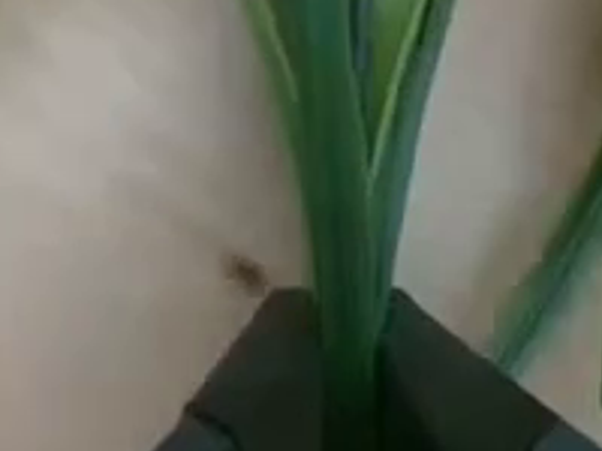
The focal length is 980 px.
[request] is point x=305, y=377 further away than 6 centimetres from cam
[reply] yes
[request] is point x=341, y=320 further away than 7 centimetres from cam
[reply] yes
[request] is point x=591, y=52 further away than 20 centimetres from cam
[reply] no
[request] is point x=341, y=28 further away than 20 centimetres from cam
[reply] no
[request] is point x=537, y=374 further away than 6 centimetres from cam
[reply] yes
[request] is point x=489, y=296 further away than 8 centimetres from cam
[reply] yes
